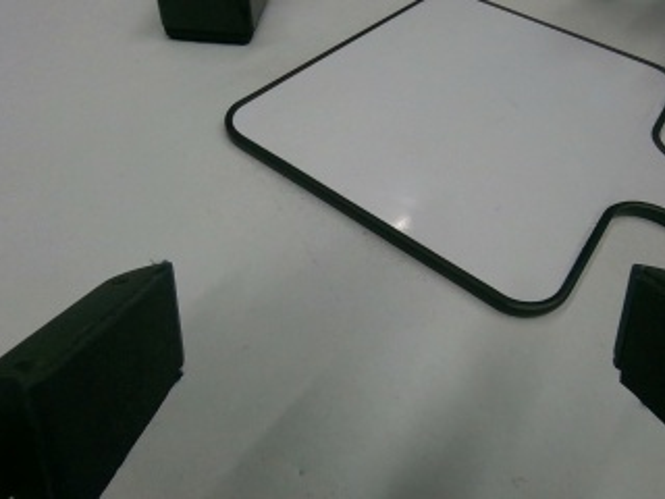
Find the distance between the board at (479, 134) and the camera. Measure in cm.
20.6 centimetres
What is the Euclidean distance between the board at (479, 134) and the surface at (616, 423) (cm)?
13.2 centimetres
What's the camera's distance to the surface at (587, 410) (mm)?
131 millimetres
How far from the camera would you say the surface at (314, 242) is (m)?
0.168 metres
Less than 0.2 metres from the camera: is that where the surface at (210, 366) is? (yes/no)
yes
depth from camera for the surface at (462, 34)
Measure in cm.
26.5 centimetres
